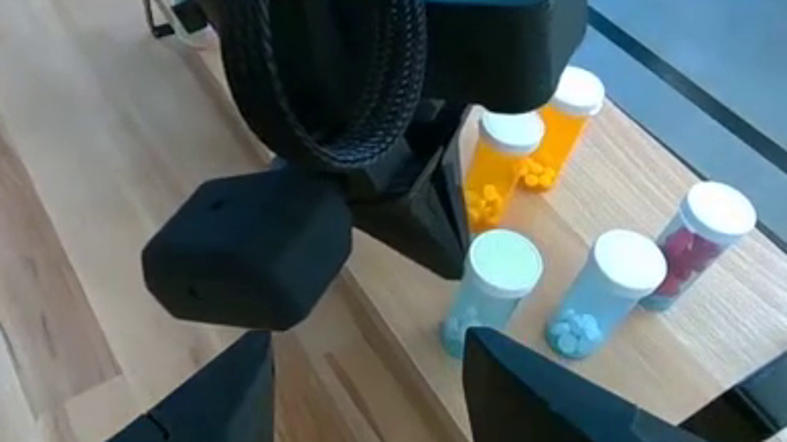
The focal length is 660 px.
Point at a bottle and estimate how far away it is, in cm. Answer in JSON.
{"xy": [621, 272], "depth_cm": 23.6}
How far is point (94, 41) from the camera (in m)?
0.462
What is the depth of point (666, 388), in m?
0.278
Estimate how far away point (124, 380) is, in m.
0.315
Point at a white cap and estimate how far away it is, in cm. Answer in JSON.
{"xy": [504, 260], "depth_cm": 23.6}
